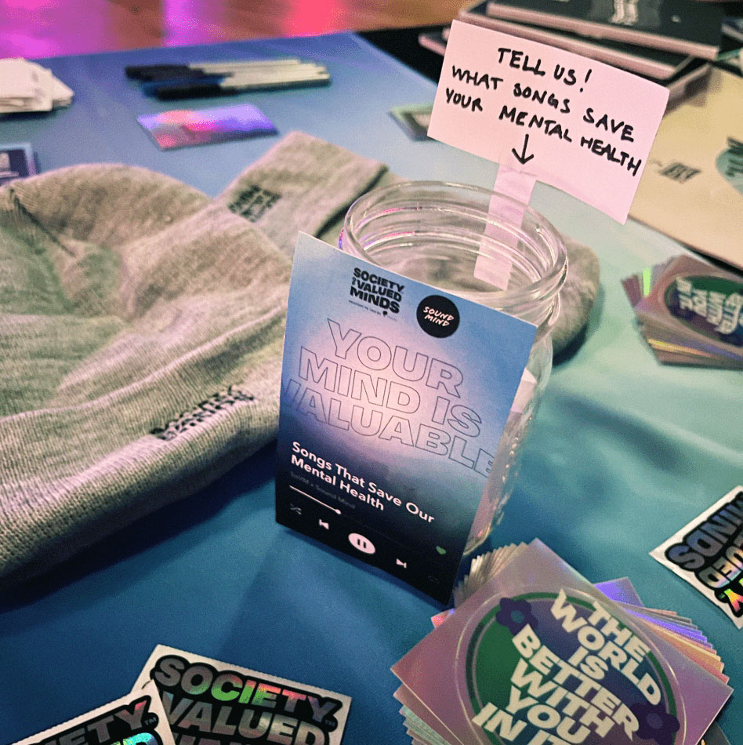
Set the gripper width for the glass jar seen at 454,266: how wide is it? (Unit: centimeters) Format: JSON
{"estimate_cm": 8.1}
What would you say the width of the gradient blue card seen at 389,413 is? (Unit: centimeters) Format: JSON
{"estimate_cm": 8.2}
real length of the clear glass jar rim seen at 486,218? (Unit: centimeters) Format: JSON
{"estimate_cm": 7.9}
